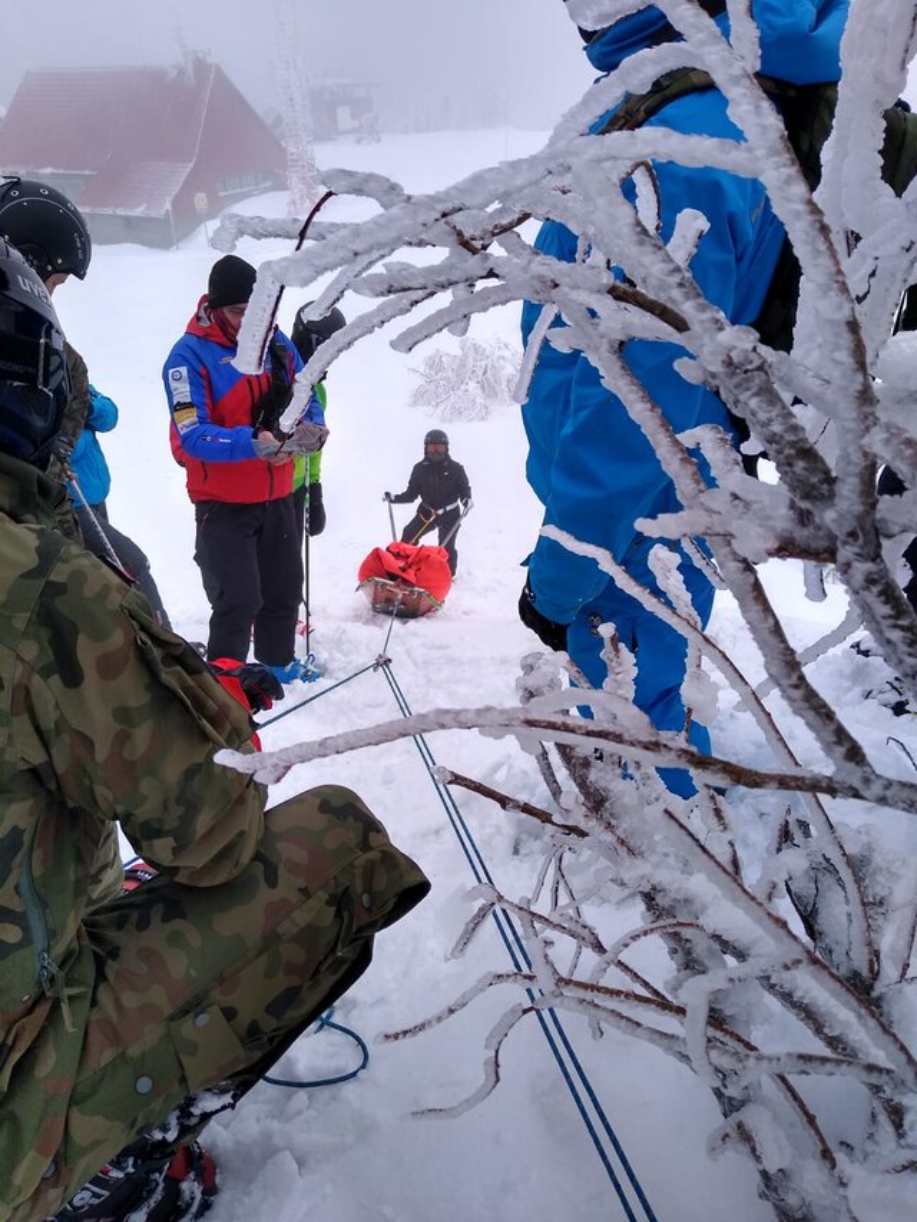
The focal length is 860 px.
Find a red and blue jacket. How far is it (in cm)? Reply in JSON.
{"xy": [224, 416], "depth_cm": 345.3}
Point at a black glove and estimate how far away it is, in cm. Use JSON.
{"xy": [540, 622], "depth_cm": 245.3}
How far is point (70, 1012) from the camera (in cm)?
156.3
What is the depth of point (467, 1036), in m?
1.902
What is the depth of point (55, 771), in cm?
151.9
